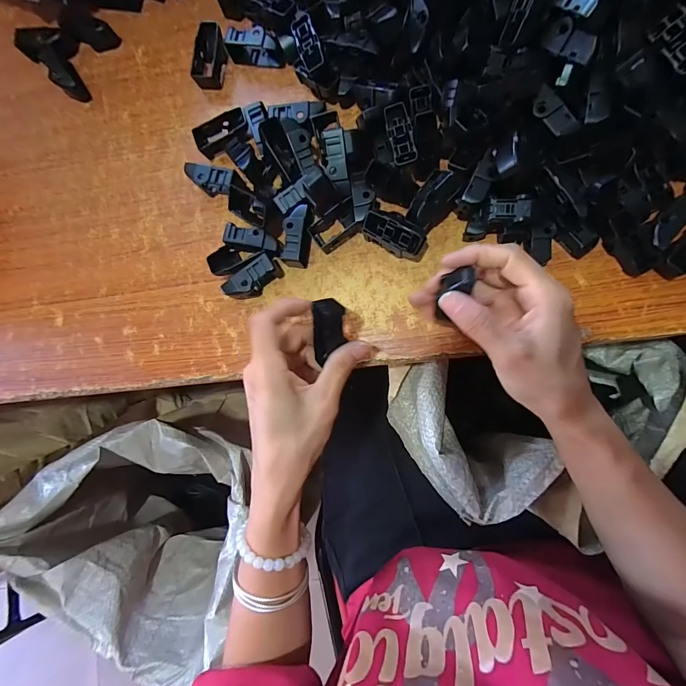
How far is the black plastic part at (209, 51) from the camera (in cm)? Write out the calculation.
Opposite edges: (215, 22), (205, 89)
Real size ≈ 6.4 cm
Size in pixels = √((215 - 205)² + (89 - 22)²) = 68 px
Focal length ≈ 360 px
Distance = focal length × real size / size in pixels = 360 × 6.4 / 68 = 33.9 cm
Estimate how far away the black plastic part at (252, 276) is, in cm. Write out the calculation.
Opposite edges: (230, 297), (277, 260)
Real size ≈ 5.2 cm
Size in pixels = √((277 - 230)² + (297 - 260)²) = 60 px
Distance = focal length × real size / size in pixels = 360 × 5.2 / 60 = 31.2 cm
